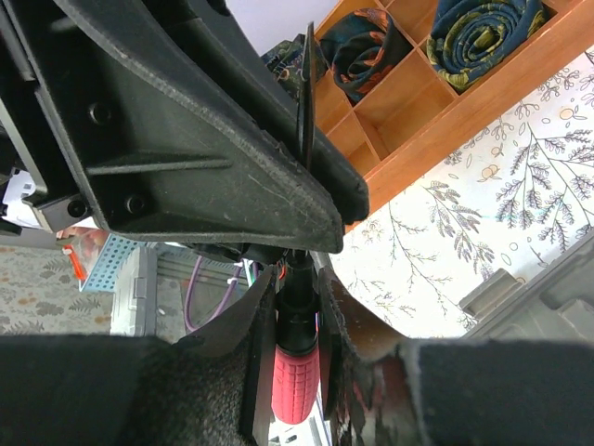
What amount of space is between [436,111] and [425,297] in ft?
0.60

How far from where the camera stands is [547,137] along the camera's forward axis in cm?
28.4

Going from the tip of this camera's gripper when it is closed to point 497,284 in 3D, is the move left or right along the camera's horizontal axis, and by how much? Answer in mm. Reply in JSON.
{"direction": "right", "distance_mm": 135}

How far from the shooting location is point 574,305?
0.23 metres

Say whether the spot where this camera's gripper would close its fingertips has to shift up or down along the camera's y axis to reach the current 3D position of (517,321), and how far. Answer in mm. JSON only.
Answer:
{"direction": "down", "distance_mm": 48}

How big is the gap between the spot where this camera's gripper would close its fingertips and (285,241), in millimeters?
53

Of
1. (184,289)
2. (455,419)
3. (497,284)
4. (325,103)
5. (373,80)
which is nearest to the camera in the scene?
(455,419)

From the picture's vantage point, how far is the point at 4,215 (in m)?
0.39

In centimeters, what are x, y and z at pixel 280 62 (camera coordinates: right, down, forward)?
(-2.5, -20.8, 45.8)

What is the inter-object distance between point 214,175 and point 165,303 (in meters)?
0.68

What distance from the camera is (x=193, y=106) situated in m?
0.09

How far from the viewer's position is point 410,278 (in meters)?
0.34

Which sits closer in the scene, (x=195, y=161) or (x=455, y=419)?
(x=455, y=419)

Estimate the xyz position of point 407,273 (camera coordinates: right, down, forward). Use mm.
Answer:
(101, 43, 340)

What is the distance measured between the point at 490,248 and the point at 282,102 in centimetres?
25.3

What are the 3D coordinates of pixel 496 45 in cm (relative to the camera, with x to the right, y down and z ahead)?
(16.0, -14.8, 29.3)

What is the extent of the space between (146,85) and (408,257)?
0.961ft

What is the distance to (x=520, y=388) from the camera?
30mm

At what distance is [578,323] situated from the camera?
0.730 feet

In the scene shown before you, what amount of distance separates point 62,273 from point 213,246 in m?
2.19

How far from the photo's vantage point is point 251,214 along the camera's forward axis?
0.329 ft

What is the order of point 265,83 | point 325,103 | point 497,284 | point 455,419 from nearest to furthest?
1. point 455,419
2. point 265,83
3. point 497,284
4. point 325,103

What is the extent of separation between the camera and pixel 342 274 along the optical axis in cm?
39.6

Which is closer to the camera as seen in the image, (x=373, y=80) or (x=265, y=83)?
(x=265, y=83)

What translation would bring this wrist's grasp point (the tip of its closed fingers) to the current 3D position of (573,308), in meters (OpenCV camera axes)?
(0.172, 0.033, 0.077)

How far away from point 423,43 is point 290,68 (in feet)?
0.53
